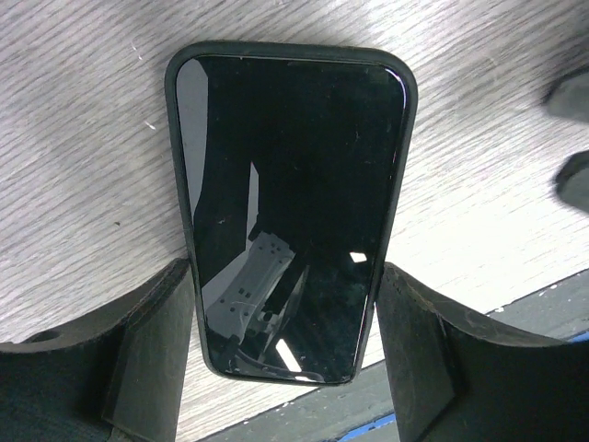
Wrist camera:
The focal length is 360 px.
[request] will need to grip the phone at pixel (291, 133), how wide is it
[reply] 7.6 cm
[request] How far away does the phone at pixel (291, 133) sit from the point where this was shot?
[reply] 11.4 cm
